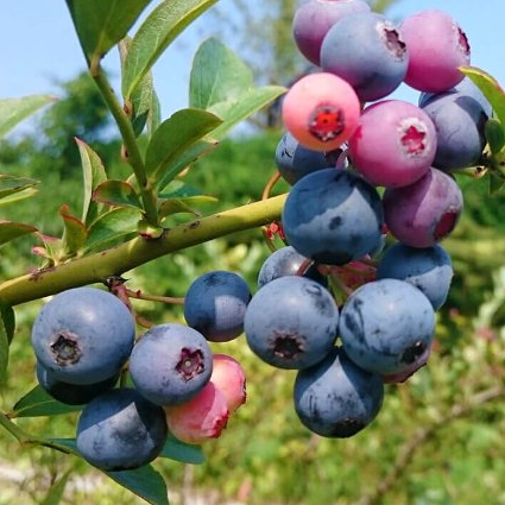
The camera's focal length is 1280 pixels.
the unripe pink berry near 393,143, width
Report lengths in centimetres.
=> 1.3 centimetres
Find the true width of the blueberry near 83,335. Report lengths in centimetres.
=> 1.6 centimetres
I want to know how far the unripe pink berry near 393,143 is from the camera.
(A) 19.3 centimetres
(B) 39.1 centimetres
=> (A)
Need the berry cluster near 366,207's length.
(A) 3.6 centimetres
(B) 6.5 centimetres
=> (B)
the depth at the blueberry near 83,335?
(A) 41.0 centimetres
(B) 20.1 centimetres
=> (B)
